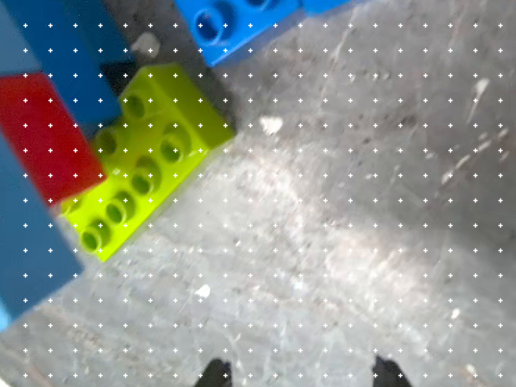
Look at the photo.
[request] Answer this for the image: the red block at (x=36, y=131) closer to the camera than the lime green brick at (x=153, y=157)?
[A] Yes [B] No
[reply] A
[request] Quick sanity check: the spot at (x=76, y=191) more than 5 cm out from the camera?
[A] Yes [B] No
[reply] A
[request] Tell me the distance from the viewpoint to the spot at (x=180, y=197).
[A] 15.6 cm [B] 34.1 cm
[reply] A
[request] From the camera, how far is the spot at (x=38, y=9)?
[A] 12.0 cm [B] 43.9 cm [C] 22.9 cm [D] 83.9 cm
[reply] A
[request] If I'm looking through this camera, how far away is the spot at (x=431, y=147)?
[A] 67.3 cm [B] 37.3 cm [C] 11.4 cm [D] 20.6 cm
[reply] C
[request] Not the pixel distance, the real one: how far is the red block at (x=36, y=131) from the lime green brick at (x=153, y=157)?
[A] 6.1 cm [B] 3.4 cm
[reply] B
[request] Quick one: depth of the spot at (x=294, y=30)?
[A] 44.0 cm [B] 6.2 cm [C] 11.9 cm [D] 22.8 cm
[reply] C
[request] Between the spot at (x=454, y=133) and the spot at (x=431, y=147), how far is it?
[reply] 0.8 cm
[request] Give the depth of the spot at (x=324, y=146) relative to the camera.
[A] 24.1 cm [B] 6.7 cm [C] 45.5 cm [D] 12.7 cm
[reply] D
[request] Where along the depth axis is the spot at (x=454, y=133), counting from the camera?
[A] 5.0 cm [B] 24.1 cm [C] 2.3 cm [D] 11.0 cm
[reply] D
